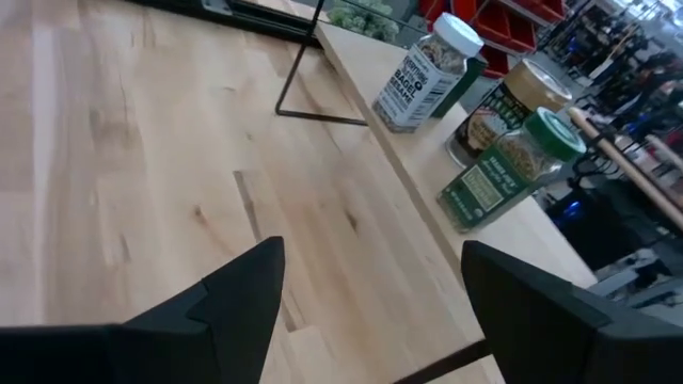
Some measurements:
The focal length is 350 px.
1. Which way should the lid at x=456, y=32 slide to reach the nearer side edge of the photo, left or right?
right
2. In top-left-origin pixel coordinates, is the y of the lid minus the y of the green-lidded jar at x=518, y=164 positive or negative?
negative
